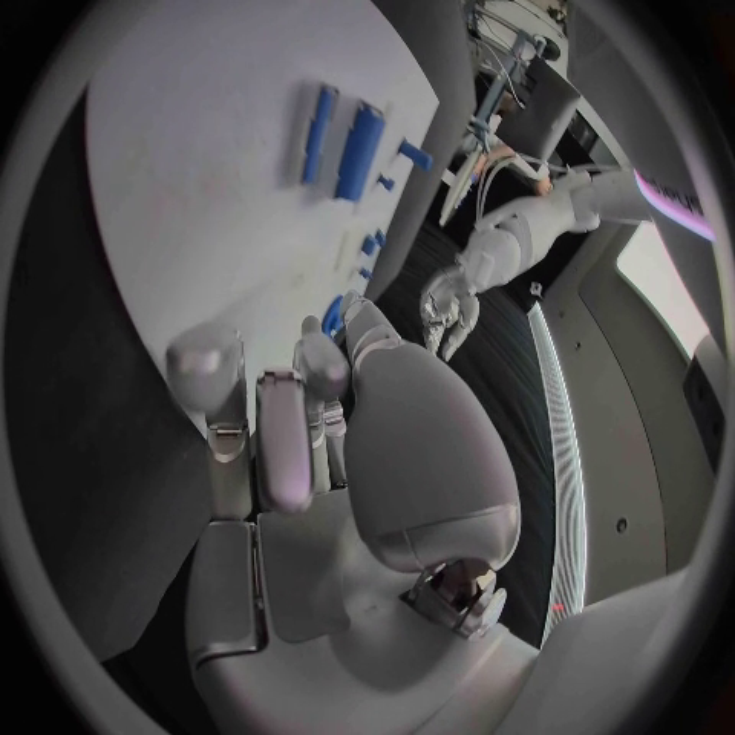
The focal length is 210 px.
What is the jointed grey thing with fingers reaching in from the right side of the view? A robot arm and hand
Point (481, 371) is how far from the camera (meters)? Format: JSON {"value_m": 1.231}
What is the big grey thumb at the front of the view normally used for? Gripping and holding objects
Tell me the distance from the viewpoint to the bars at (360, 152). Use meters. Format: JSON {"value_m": 0.122}
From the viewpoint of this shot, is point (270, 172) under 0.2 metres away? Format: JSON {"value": true}
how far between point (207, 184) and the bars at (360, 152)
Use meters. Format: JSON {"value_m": 0.107}
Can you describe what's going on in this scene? A grey robotic hand is seen up close from its wrist, with its fingers near a white surface that holds several blue pieces of different shapes. Another robot arm reaches in from the right, and there is equipment with cables in the background.
